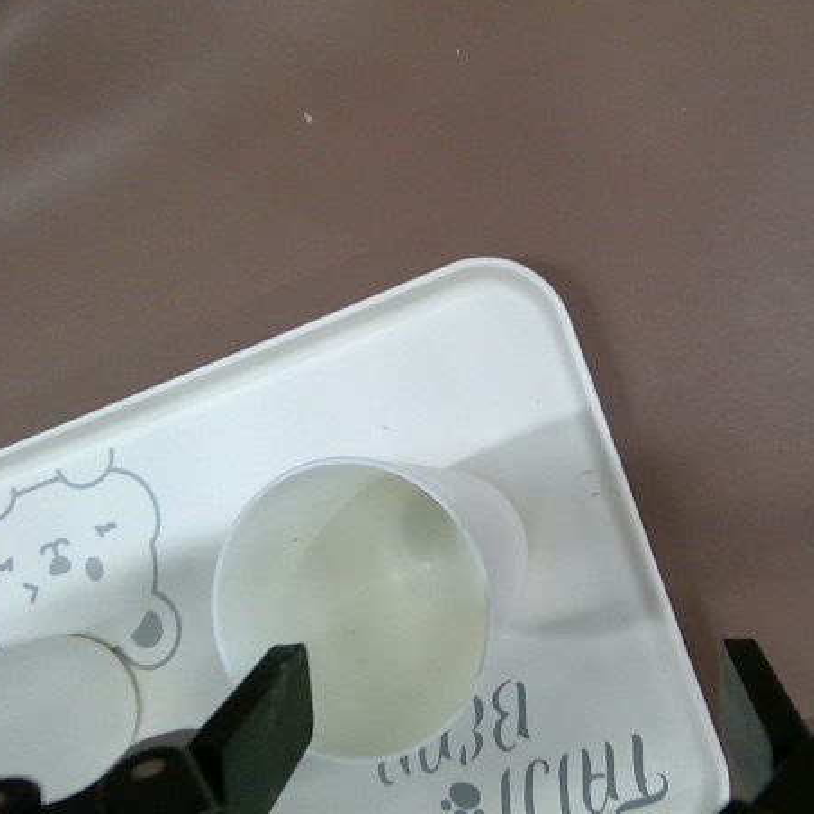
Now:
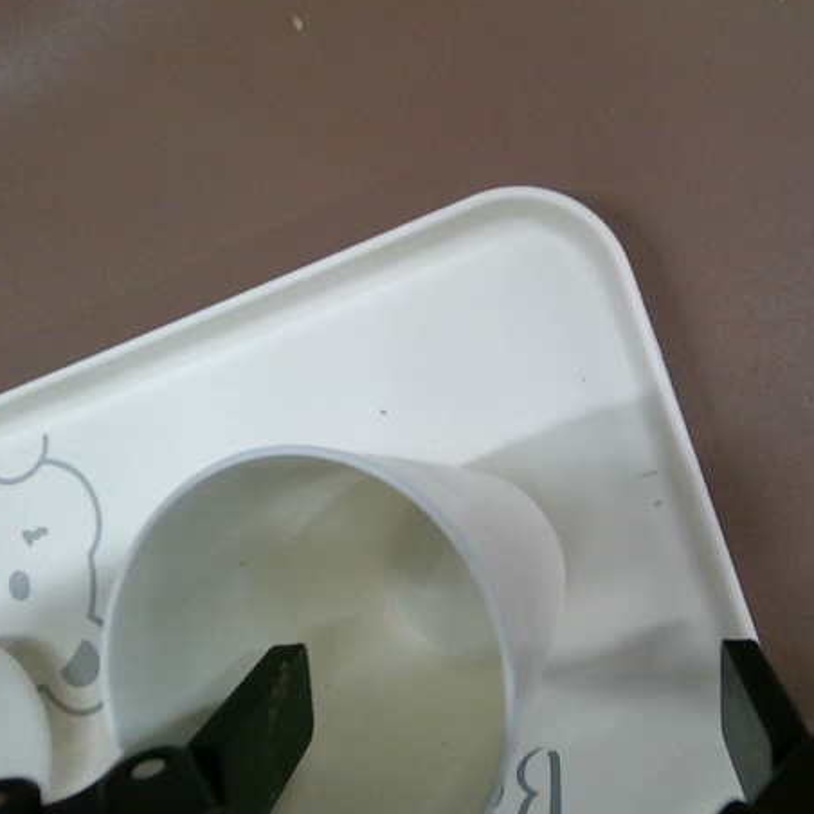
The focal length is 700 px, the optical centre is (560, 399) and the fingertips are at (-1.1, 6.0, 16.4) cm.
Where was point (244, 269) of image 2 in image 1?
[273, 313]
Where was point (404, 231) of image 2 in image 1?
[397, 291]
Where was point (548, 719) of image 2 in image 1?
[515, 658]
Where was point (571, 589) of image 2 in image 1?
[531, 560]
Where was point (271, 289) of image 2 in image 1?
[296, 333]
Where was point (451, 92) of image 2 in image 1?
[431, 178]
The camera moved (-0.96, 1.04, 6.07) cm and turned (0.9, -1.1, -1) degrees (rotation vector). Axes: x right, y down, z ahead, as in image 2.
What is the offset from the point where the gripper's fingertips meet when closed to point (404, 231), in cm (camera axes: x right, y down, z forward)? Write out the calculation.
In image 1: (397, 291)
Lens distortion: small
With the camera's turn undone = (397, 291) rotated by (-0.9, 1.1, 1) degrees = (413, 300)
Parallax in y = 300 - 231 = 69 px
Pixels from centre = 300 - 399 = -99 px
Depth = (focal length * move down - pixels from centre * move ahead) / parallax = (700 * 1.04 - (-99) * 6.07) / 69 = (728 - (-600.93)) / 69 = 1328.93 / 69 = 19.3 cm
Right of the camera = (x - centre x) * depth / focal length = (404 - 560) * 19.3 / 700 = -4.3 cm
Down from the camera = (y - centre y) * depth / focal length = (231 - 399) * 19.3 / 700 = -4.6 cm
From the fingertips = (right, down, depth) - fingertips = (-4.3, -4.6, 19.3) - (-1.1, 6.0, 16.4) = (-3.2, -10.6, 2.9) cm
If I closed now, would that point be between the fingertips? no
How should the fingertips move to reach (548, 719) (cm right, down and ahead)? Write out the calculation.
In image 1: (515, 658)
Lens distortion: small
With the camera's turn undone = (515, 658) rotated by (-0.9, 1.1, 1) degrees = (524, 670)
Parallax in y = 670 - 719 = -49 px
Pixels from centre = 670 - 399 = 271 px
Depth = (focal length * move down - pixels from centre * move ahead) / parallax = (700 * 1.04 - 271 * 6.07) / (-49) = (728 - 1644.97) / (-49) = -916.97 / (-49) = 18.7 cm
Right of the camera = (x - centre x) * depth / focal length = (548 - 560) * 18.7 / 700 = -0.3 cm
Down from the camera = (y - centre y) * depth / focal length = (719 - 399) * 18.7 / 700 = 8.5 cm
From the fingertips = (right, down, depth) - fingertips = (-0.3, 8.5, 18.7) - (-1.1, 6.0, 16.4) = (0.8, 2.5, 2.3) cm
If I closed now, would that point be between the fingertips? no
